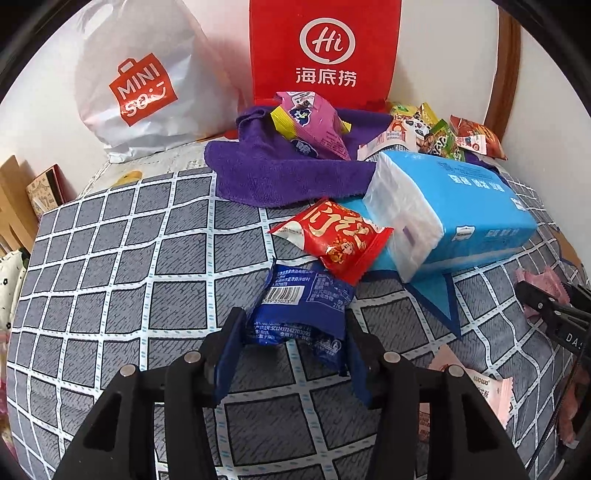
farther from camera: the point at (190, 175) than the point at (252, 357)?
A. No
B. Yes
B
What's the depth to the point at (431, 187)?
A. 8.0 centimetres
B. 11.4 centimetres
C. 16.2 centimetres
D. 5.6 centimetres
B
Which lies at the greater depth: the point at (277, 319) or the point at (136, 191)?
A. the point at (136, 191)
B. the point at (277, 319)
A
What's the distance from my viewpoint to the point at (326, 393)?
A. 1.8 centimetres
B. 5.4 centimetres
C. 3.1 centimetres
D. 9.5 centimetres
D
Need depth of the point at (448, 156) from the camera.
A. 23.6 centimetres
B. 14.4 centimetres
A
